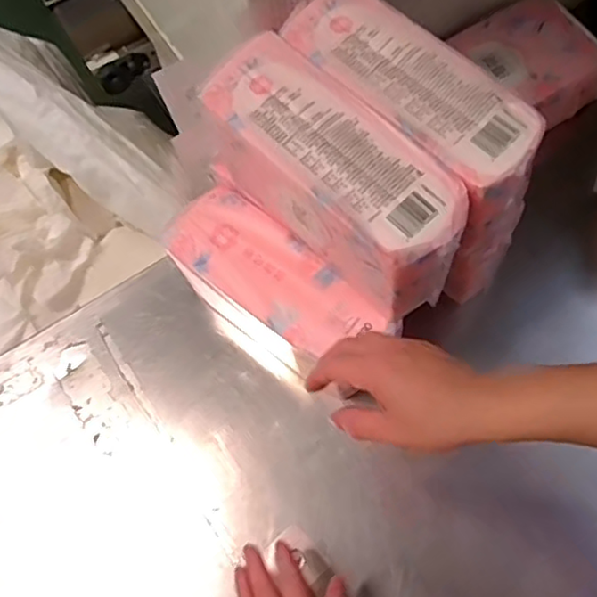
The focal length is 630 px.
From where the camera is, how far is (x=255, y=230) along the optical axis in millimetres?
609

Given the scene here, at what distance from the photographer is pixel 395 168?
0.475m

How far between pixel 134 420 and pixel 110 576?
15.4cm

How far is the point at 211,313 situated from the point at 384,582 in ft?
1.109

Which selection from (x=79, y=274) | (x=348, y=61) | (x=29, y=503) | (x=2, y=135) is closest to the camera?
(x=348, y=61)

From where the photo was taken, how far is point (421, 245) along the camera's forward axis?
45.0 cm

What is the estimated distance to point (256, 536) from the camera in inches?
24.57

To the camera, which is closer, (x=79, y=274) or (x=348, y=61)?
(x=348, y=61)

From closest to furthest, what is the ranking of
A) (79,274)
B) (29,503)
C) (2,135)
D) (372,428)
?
(372,428)
(29,503)
(79,274)
(2,135)

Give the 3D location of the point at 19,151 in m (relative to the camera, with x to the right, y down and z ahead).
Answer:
(-0.546, -0.289, 1.279)

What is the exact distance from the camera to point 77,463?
68.0cm

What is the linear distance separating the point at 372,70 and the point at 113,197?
80.1cm

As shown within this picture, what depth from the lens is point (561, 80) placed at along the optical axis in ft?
2.279

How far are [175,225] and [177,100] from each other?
0.119 metres

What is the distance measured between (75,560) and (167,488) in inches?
4.26

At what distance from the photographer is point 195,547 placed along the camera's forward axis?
25.01 inches

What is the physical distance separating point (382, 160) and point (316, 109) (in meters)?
0.070

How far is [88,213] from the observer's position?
4.430ft

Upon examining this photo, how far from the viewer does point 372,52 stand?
51.5 centimetres

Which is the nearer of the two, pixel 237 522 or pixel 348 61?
pixel 348 61

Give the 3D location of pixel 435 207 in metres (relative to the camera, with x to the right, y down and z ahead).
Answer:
(0.103, -0.068, 0.461)

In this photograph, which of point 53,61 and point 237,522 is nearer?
point 237,522

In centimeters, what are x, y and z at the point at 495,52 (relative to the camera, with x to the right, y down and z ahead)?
(22.6, -28.1, 69.8)
